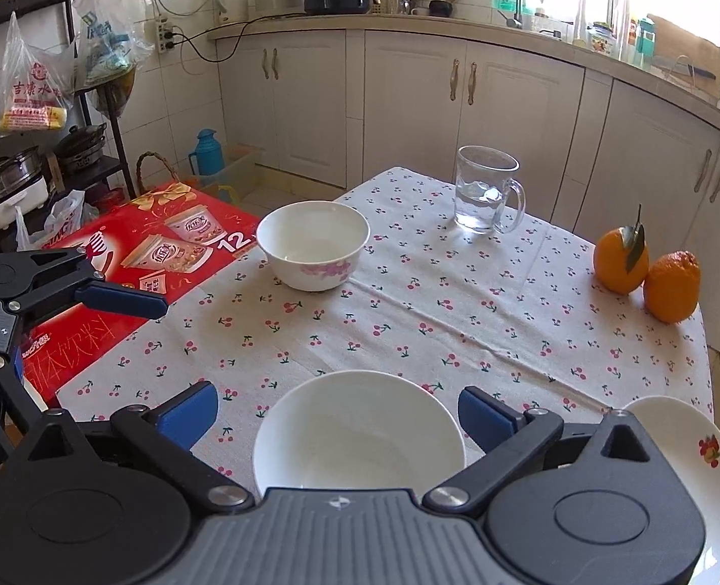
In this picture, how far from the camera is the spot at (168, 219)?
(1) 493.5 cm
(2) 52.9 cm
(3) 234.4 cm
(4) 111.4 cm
2

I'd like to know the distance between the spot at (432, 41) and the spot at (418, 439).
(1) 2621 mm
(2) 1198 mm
2

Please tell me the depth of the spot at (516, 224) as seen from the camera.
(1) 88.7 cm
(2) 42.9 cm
2

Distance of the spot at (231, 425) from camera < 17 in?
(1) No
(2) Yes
2

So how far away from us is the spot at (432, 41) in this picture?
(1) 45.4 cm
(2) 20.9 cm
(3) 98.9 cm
3

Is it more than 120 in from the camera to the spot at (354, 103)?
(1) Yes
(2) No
2

